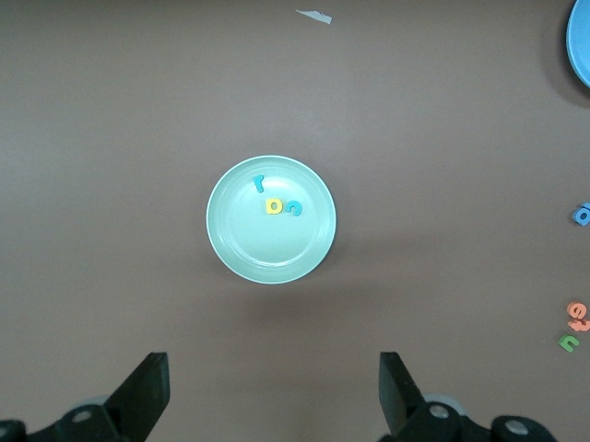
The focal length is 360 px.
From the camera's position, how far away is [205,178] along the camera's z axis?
56.5 cm

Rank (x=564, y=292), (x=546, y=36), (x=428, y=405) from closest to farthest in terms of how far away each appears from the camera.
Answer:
(x=428, y=405)
(x=546, y=36)
(x=564, y=292)

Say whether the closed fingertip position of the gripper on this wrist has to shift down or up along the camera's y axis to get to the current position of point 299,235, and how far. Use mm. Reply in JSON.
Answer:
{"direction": "up", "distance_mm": 46}

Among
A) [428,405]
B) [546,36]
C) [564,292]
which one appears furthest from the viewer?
[564,292]

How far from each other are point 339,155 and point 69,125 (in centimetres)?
42.9

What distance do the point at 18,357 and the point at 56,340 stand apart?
0.249 ft

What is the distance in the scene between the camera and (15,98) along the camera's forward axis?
55.7 centimetres

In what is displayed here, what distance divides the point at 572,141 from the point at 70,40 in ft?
2.58

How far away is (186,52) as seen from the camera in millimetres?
542

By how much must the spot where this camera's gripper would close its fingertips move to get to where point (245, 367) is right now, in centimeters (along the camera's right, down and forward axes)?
(-7.8, 18.0, 43.8)

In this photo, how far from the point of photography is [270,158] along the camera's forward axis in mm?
534

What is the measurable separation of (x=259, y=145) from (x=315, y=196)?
0.12 metres

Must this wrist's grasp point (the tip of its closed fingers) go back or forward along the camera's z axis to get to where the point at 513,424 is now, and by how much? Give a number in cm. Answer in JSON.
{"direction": "back", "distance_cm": 6.8}

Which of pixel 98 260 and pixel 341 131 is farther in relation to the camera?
pixel 98 260

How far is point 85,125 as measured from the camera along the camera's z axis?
559mm

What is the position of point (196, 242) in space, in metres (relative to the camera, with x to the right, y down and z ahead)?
(-0.163, 0.029, 0.578)

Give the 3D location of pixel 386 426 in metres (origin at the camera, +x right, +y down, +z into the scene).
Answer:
(0.153, 0.347, 0.608)

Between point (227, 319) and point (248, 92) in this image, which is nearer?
point (248, 92)

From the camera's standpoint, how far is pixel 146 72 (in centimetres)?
54.7

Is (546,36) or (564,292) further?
(564,292)

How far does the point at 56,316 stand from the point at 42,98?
0.36 metres

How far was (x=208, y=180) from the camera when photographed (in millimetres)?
565

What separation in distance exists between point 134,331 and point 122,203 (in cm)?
21.8

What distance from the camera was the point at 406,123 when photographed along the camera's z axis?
0.55 m

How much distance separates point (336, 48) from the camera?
21.08 inches

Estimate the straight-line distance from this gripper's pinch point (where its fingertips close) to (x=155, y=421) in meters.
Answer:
0.06

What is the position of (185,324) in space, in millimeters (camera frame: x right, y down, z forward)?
(-187, 167, 596)
